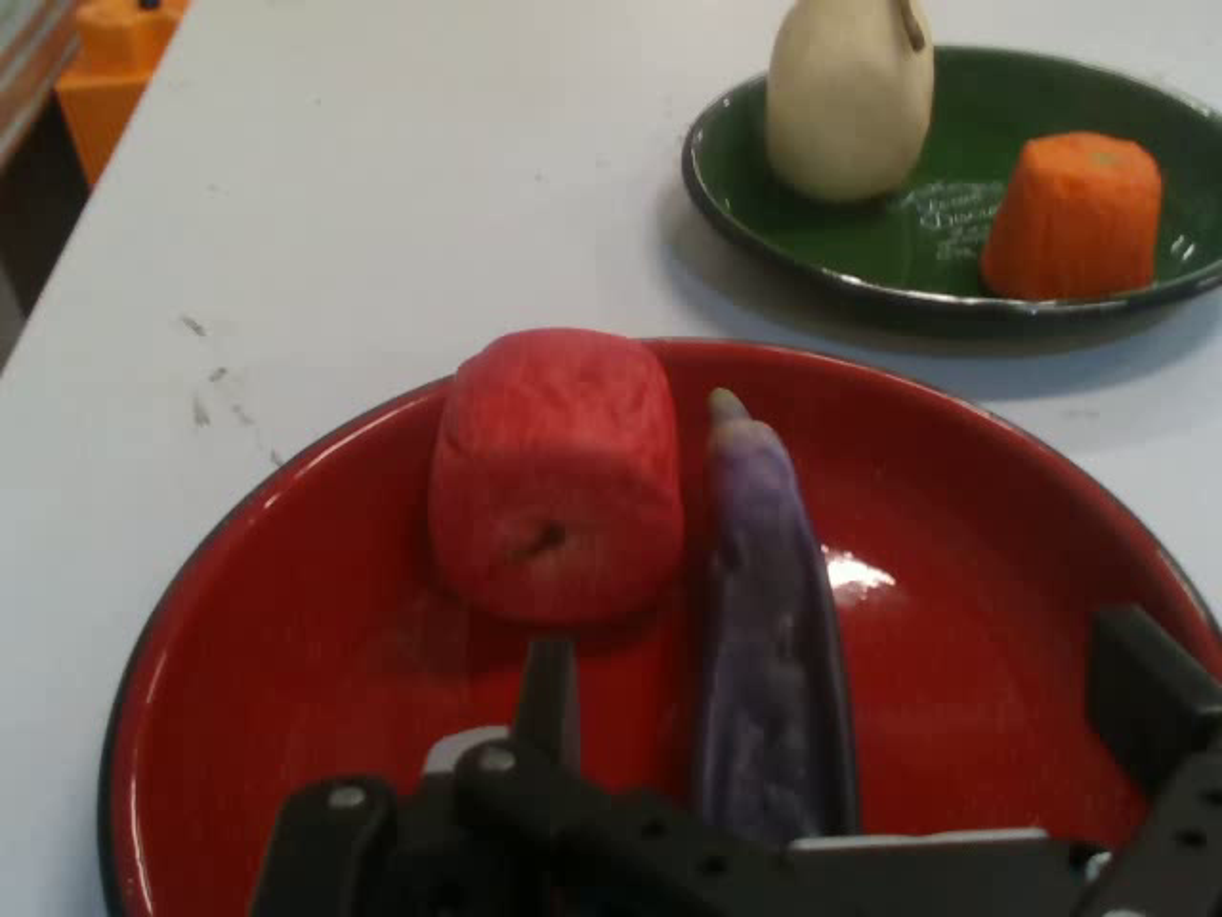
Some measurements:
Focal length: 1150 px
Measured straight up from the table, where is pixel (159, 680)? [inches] 1.4
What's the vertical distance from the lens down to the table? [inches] 9.2
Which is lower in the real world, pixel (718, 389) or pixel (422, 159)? pixel (422, 159)
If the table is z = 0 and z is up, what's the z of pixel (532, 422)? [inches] 2.6
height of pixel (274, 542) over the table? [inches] 1.2
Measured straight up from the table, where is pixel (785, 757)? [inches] 1.4
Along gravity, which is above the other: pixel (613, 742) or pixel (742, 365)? pixel (742, 365)
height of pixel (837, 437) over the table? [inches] 0.8
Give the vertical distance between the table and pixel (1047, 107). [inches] 0.6
